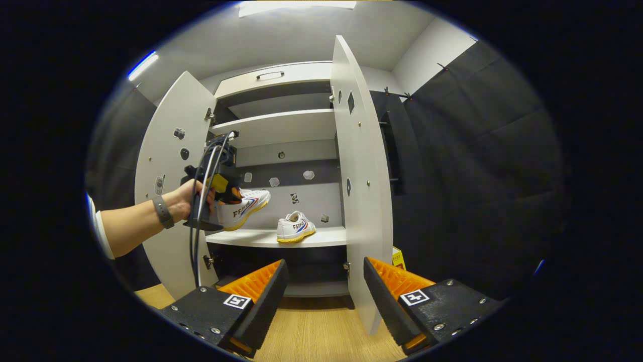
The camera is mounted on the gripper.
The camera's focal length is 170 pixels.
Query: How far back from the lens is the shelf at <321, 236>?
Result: about 51.3 centimetres
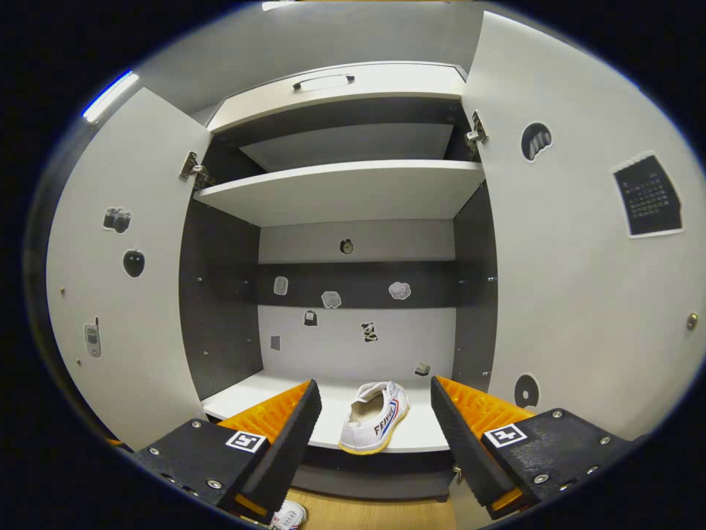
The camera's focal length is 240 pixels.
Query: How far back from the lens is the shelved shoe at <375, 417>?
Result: about 25.9 centimetres
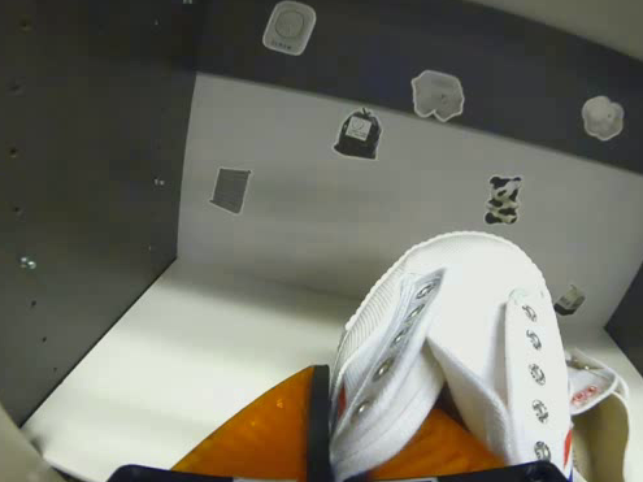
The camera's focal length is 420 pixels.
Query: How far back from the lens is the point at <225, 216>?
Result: about 38.3 centimetres
